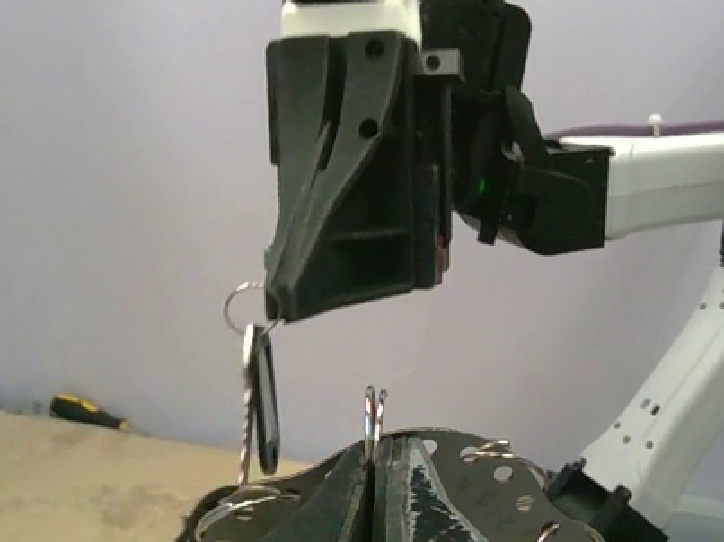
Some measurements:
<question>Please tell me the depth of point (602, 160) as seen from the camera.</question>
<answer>418 millimetres</answer>
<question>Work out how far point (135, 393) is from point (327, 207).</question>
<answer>795 millimetres</answer>
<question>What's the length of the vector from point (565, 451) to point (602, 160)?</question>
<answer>507 millimetres</answer>
